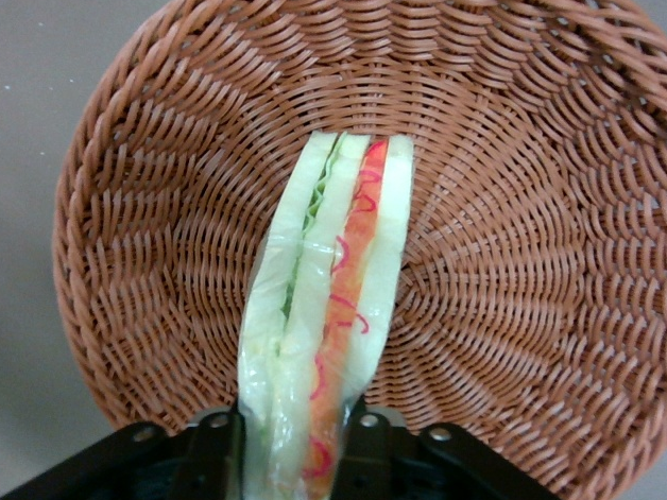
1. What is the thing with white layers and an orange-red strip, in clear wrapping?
A sandwich.
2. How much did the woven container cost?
Can't tell from the photo.
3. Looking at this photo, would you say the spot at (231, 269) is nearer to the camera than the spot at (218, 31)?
no
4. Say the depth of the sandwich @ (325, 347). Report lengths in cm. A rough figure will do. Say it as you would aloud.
thirteen centimetres
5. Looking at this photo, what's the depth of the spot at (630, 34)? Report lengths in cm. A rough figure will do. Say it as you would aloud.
fifteen centimetres
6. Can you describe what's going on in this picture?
A black gripper is at a clear-wrapped sandwich with white bread and green and orange-red fillings, above a round brown wicker basket on a grey surface.
